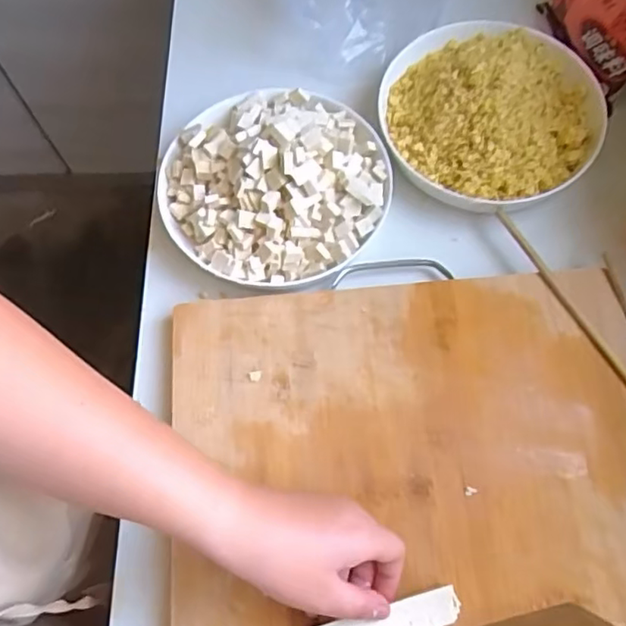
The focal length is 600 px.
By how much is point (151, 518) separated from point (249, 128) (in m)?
0.331

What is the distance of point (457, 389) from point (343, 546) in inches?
6.62

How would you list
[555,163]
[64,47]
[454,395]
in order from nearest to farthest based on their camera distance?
[454,395], [555,163], [64,47]

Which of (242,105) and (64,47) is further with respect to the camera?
(64,47)

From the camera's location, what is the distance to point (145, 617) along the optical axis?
448 mm

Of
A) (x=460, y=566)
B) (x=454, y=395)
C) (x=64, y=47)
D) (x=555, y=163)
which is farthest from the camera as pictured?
(x=64, y=47)

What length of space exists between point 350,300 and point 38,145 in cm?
97.6

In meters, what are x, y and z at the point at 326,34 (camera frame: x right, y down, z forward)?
(0.014, -0.274, 0.597)

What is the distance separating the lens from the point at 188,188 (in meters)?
0.525

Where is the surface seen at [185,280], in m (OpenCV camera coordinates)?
(-0.112, -0.029, 0.530)

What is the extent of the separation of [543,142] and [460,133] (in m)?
0.075

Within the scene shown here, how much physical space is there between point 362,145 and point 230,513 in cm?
34.0

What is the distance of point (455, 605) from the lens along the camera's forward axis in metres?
0.383

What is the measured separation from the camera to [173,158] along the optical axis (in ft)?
1.760

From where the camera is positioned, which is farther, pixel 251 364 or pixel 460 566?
pixel 251 364

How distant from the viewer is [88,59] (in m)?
1.036

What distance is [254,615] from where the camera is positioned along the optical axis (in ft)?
1.345

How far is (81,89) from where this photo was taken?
1098mm

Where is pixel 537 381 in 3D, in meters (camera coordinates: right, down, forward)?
(0.177, 0.054, 0.464)

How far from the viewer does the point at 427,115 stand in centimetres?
53.7

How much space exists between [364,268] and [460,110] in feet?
0.521

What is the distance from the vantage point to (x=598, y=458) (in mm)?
437
